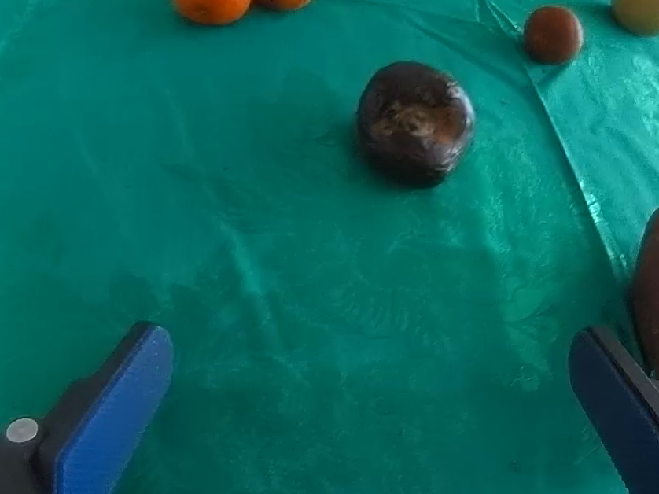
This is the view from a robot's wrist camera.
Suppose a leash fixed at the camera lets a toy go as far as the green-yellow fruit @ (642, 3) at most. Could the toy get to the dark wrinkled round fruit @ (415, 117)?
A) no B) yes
B) yes
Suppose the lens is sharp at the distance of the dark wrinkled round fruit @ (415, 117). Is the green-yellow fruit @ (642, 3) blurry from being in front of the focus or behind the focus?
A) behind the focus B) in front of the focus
A) behind the focus
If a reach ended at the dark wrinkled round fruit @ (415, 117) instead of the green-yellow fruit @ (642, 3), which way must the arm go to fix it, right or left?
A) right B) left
A) right
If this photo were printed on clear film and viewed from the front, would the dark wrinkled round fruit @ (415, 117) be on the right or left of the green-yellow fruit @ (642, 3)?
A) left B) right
A) left
